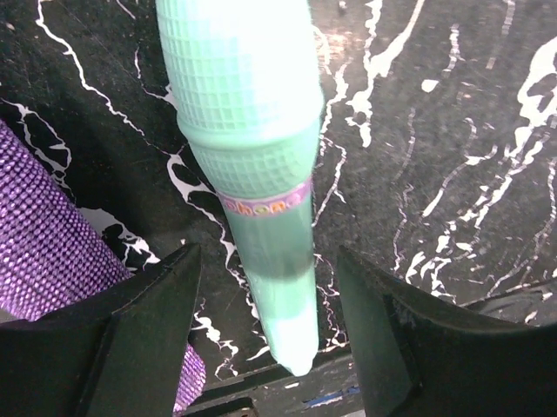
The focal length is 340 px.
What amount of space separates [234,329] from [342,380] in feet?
0.52

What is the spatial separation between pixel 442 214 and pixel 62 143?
0.19 metres

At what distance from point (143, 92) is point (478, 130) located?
0.15 m

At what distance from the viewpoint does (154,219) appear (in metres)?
0.15

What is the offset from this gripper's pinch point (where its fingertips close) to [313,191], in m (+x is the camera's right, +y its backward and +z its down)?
(0.022, -0.017, -0.028)

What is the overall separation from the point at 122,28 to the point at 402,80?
107 mm

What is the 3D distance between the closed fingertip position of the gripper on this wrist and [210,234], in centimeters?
3.4

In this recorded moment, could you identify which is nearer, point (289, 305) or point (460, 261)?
point (289, 305)

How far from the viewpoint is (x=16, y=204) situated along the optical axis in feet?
0.33

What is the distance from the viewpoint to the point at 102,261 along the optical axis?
0.13m

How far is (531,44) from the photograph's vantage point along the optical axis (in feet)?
0.47

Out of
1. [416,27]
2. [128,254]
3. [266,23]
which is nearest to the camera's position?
[266,23]

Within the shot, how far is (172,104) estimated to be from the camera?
0.411 ft

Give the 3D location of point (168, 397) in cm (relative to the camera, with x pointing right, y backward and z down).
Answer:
(-3.3, -10.7, 5.9)

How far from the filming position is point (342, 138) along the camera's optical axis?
151 millimetres

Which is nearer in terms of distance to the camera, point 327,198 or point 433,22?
point 433,22

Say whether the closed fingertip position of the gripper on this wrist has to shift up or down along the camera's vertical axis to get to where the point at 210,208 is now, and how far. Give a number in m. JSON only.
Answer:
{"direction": "up", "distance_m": 0.019}

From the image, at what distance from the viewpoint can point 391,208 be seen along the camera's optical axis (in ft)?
0.61

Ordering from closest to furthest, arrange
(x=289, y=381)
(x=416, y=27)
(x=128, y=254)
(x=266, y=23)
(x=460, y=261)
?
(x=266, y=23) < (x=416, y=27) < (x=128, y=254) < (x=460, y=261) < (x=289, y=381)

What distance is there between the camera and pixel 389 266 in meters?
0.22

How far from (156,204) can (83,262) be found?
0.129 ft

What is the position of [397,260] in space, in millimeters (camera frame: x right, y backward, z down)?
(80, -216, 31)

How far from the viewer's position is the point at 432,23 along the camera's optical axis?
0.13 meters

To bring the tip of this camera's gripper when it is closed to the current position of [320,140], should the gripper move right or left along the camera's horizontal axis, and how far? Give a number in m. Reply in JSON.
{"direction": "right", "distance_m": 0.023}

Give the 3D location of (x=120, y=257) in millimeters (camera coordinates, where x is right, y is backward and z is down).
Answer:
(-73, -164, 22)

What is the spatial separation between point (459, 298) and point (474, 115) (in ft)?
0.55

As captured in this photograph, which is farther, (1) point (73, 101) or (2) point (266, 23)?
(1) point (73, 101)
